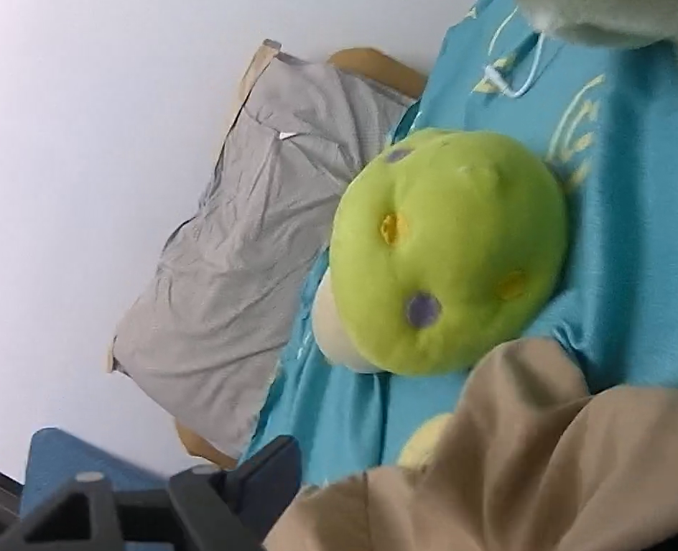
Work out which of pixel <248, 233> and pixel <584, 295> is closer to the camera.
Of pixel <248, 233> and pixel <584, 295>, the one in front from the camera's view is pixel <584, 295>.

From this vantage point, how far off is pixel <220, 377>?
Pixel <220, 377> has a depth from the camera of 87.9 centimetres.

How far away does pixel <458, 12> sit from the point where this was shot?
Seen from the camera, pixel <458, 12> lies at a depth of 99.7 centimetres.

